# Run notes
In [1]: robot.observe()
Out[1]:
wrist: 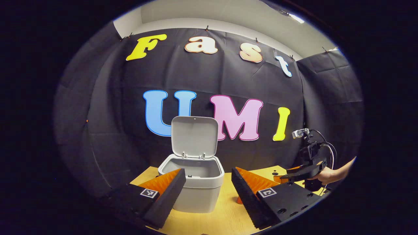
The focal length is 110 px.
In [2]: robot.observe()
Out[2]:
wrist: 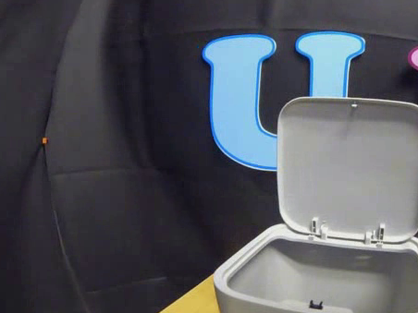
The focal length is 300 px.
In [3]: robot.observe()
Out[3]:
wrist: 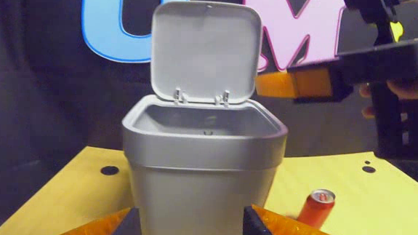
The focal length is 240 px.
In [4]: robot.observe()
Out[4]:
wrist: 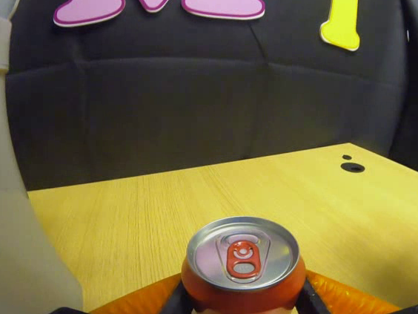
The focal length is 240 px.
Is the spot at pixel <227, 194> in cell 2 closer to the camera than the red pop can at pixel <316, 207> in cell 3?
no
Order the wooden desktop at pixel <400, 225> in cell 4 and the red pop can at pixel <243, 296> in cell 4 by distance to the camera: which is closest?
the red pop can
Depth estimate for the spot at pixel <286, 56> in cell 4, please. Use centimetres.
~42.1 centimetres
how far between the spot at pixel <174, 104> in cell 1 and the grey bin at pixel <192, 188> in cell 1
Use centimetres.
~49.9 centimetres
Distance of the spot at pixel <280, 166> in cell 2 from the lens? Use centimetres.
~38.6 centimetres
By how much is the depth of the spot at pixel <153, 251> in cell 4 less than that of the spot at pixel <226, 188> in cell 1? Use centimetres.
23.1 centimetres
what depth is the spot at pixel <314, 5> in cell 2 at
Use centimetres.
~48.5 centimetres
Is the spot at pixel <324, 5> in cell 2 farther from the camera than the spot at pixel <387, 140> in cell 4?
no
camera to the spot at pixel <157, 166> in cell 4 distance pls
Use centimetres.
~48.0 centimetres
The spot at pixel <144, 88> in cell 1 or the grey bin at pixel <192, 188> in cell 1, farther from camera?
the spot at pixel <144, 88> in cell 1
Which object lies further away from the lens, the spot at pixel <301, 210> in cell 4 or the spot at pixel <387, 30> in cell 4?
the spot at pixel <387, 30> in cell 4
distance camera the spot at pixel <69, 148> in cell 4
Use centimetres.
~40.1 centimetres
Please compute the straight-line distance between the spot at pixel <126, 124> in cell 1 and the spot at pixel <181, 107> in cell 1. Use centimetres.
~43.7 centimetres
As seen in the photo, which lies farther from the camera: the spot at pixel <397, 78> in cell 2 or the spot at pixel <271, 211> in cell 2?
the spot at pixel <271, 211> in cell 2
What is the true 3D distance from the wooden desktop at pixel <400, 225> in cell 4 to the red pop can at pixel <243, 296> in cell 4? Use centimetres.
~35.8 centimetres
